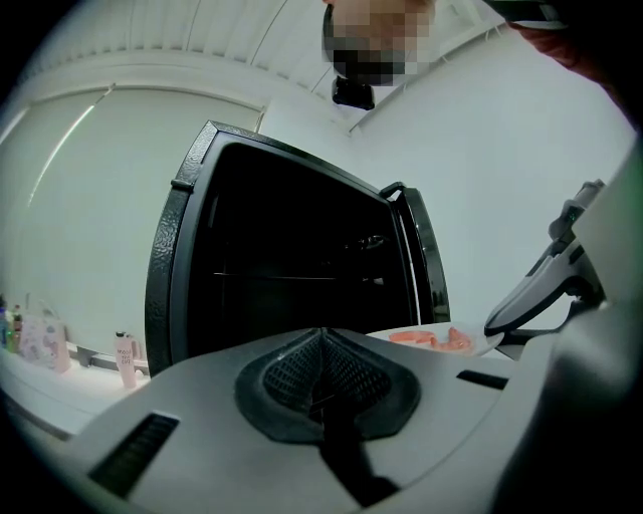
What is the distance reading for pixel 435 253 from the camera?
266 mm

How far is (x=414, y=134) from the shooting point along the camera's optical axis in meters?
1.199

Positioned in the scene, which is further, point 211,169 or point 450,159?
point 450,159

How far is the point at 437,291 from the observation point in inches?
9.49

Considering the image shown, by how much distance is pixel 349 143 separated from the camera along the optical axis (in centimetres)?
137.2

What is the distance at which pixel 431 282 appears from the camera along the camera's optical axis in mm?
248

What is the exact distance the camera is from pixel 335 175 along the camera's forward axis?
0.260 metres

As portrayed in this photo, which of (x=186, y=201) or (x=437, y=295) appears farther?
(x=437, y=295)

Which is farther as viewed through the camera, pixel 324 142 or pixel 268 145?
pixel 324 142

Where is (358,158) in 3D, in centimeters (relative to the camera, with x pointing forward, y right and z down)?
(139.2, 37.1, -100.7)

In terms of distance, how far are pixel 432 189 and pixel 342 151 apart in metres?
0.885

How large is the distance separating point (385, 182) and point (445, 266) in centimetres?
102.7

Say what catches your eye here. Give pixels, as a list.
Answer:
- plate [482,346]
- open dark fridge [282,292]

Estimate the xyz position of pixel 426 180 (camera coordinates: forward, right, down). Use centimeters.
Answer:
(110.8, 92.3, -66.6)

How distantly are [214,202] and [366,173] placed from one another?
1574 millimetres

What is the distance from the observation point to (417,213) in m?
0.299

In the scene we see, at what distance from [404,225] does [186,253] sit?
1.249ft

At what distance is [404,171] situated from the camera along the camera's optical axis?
4.224 ft
